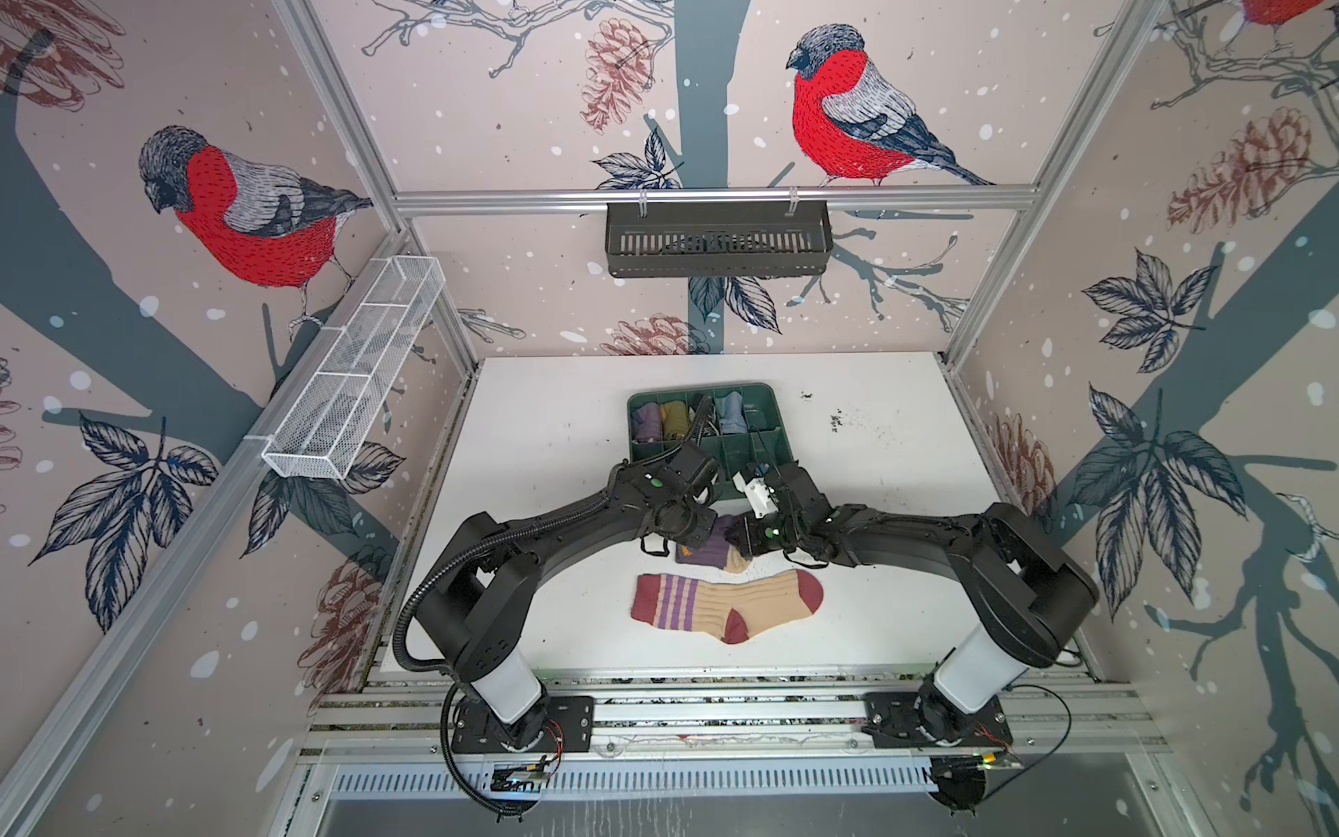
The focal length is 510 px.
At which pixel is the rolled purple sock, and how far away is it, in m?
(651, 420), 1.023 m
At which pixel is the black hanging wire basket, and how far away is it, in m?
(700, 243), 1.074 m
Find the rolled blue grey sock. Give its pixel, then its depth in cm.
(733, 420), 102.1 cm
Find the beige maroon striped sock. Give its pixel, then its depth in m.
(732, 611), 0.841 m
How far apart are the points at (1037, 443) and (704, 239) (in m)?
0.767
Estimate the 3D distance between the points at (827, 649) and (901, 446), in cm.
45.5
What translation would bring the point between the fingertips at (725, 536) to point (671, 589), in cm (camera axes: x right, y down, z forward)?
-9.6, 8.1, -3.4
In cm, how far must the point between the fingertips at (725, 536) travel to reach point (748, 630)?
15.7
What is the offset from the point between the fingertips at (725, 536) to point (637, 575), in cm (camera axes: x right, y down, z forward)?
-15.5, 6.3, -2.0
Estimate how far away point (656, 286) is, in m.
1.114
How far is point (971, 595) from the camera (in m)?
0.484
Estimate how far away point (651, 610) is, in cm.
84.5
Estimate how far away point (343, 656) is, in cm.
82.4
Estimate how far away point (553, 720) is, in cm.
74.1
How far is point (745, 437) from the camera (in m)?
1.011
